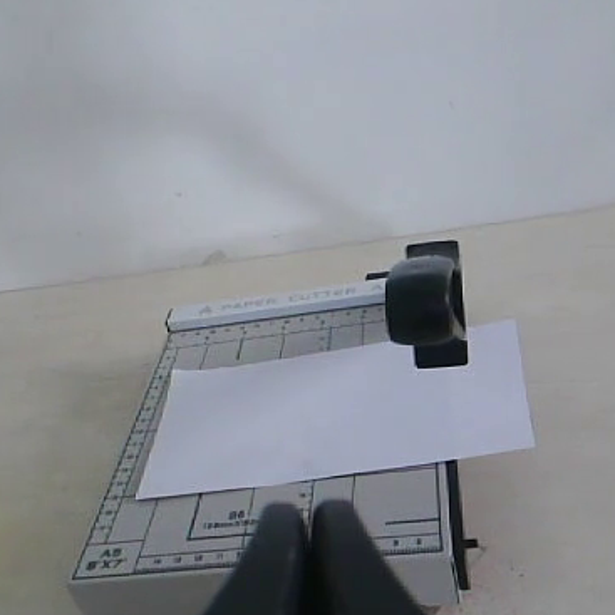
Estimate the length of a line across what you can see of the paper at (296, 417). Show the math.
True size ≈ 20.4 cm
Edge pixels: (155, 439), (522, 384)
Size in the image = √((522 - 155)² + (439 - 384)²) = 371 px
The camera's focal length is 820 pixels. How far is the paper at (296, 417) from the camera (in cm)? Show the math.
Depth = focal length · true size / size in the image = 820 · 20.4 / 371 = 45.1 cm
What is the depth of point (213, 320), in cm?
55.2
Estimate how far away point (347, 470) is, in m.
0.409
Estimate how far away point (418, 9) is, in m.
0.570
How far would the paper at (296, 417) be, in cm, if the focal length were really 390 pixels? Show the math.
Depth = focal length · true size / size in the image = 390 · 20.4 / 371 = 21.4 cm
